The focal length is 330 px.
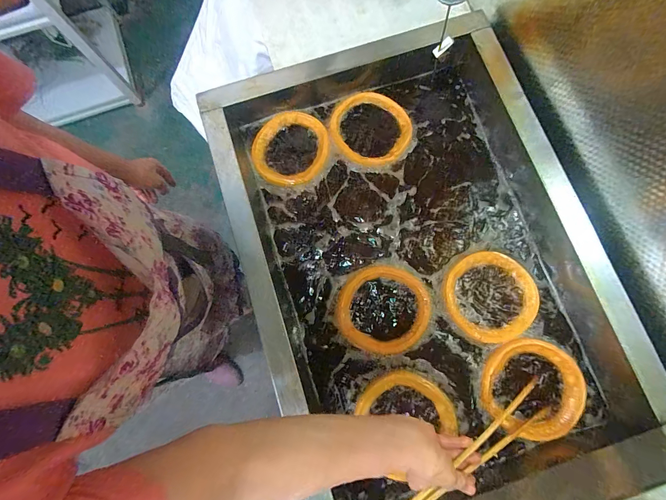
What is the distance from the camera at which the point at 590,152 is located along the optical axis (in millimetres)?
533

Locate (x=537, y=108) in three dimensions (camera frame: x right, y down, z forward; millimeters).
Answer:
(373, -258, 596)

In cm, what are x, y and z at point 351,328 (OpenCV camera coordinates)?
(3.4, 14.1, 58.7)

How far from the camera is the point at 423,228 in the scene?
629mm

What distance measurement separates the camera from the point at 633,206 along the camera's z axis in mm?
495

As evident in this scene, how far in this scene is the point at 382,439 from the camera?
37.4cm

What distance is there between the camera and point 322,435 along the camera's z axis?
1.169 ft

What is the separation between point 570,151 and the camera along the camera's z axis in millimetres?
559

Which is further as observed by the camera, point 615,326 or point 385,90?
point 385,90

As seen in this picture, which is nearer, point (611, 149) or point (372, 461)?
point (372, 461)

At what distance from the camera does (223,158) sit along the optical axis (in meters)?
0.584

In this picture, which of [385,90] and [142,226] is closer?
[142,226]

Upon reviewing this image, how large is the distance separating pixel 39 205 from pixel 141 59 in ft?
6.536

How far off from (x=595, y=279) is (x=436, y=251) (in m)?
0.260

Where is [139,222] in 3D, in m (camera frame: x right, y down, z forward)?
(-0.184, -0.026, 0.309)

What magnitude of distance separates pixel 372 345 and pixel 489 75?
0.569 metres

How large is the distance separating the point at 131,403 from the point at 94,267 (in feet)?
0.400

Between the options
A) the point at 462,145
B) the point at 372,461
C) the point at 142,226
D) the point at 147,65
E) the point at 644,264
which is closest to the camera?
the point at 142,226

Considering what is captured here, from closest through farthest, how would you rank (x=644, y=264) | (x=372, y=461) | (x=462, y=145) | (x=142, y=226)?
(x=142, y=226) → (x=372, y=461) → (x=644, y=264) → (x=462, y=145)

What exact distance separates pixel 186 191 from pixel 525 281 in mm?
1386

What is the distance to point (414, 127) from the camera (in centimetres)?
66.2

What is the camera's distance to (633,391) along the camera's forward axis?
0.532 m

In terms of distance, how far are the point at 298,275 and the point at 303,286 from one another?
0.073ft
